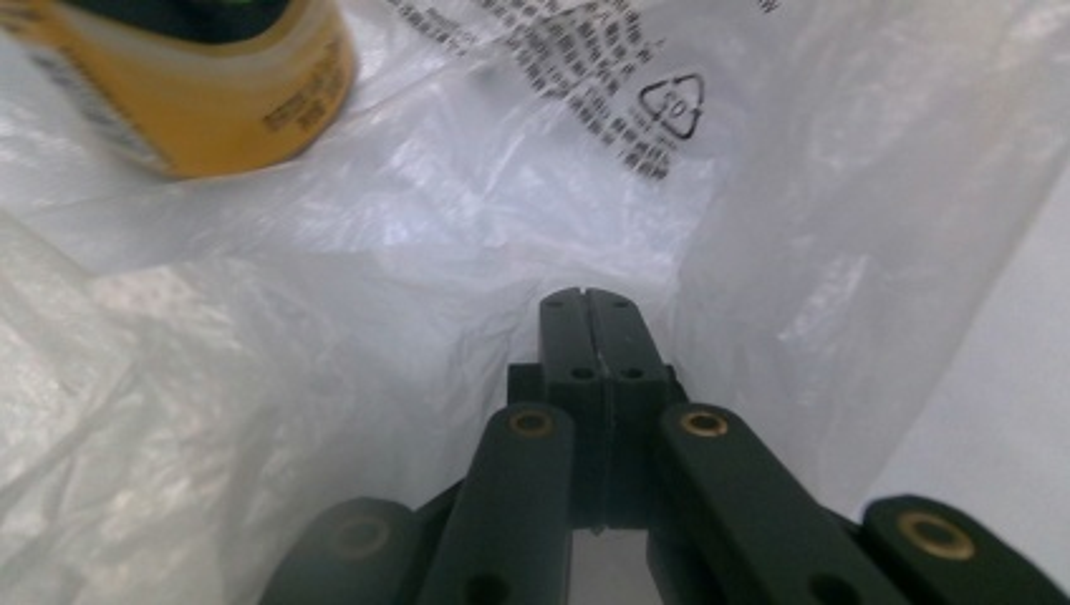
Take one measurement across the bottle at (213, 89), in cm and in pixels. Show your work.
True span: about 5.7 cm
Endpoints: (64, 89), (349, 89)
Apparent span = 349 - 64 = 285 px
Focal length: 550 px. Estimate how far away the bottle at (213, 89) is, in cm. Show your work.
Depth = focal length * true span / apparent span = 550 * 5.7 / 285 = 11.0 cm
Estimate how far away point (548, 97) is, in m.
0.15
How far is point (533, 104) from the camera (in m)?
0.15
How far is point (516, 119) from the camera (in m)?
0.15
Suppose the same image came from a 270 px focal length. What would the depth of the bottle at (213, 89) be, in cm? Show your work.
Depth = focal length * true span / apparent span = 270 * 5.7 / 285 = 5.4 cm
